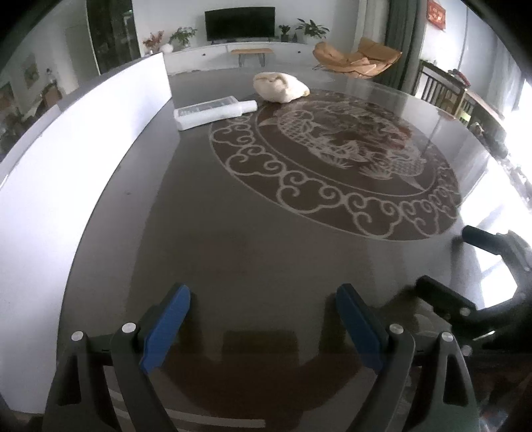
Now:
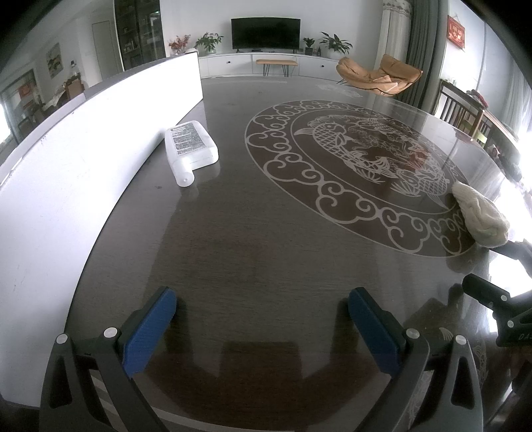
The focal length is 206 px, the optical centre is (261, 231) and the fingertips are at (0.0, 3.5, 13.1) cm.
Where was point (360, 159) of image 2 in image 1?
[327, 144]
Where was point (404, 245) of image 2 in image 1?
[372, 231]
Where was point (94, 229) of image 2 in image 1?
[74, 239]
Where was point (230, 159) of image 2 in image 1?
[194, 157]
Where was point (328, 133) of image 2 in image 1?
[294, 121]
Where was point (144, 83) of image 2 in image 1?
[114, 89]
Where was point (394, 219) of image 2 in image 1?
[361, 204]
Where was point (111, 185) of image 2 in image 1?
[87, 194]
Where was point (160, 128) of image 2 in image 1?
[130, 133]
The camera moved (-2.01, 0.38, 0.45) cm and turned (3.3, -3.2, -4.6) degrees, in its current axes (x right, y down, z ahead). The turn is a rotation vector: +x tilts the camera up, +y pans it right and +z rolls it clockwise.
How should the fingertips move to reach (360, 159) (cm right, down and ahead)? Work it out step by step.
In image 1: (327, 144)
Lens distortion: too large to triangulate
Depth ≈ 20.5 cm
Right of the camera ≈ 11.3 cm
Down from the camera ≈ -8.3 cm
From the fingertips = (right, down, depth) − fingertips = (11.3, -8.3, 20.5) − (0.0, 3.5, 13.1) = (11.3, -11.8, 7.4) cm
Would the fingertips close on that exact spot? no
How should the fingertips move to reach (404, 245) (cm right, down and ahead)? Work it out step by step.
In image 1: (372, 231)
Lens distortion: too large to triangulate
Depth ≈ 13.8 cm
Right of the camera ≈ 11.6 cm
Down from the camera ≈ 1.1 cm
From the fingertips = (right, down, depth) − fingertips = (11.6, 1.1, 13.8) − (0.0, 3.5, 13.1) = (11.6, -2.4, 0.7) cm
Would the fingertips close on that exact spot? no
